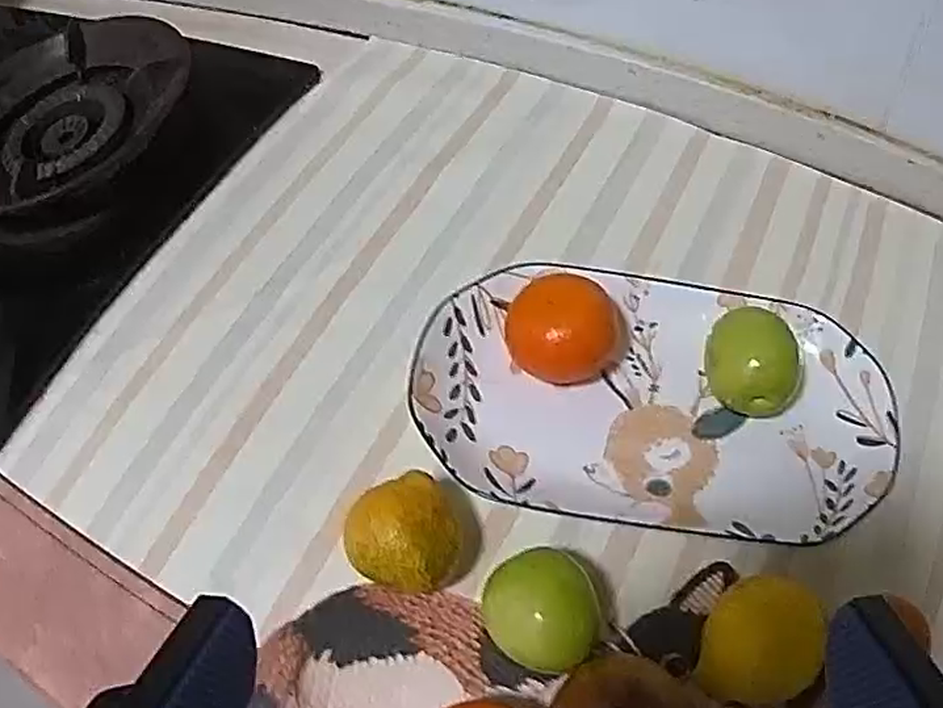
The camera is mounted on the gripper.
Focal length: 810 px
**To crop the yellow fruit at (765, 640) out of this picture while leaving the greenish-yellow citrus in, which edge, right or left, should the crop come from?**
Right.

**If this photo were flipped upside down, would the yellow fruit at (765, 640) appear above the greenish-yellow citrus?**
Yes.

**When packing a bag, which of the green apple or the oval patterned plate at (795, 499) is the less bulky item to fit in?**
The green apple.

**Would tapping the oval patterned plate at (795, 499) from the right move it closer to the middle of the image?**
Yes.

**Compared with the greenish-yellow citrus, is the oval patterned plate at (795, 499) the object that calls for a narrower grip from the robot hand?**
No.

**Asked which side of the greenish-yellow citrus the yellow fruit at (765, 640) is on, which answer would be a lie, right or left?**
Left.

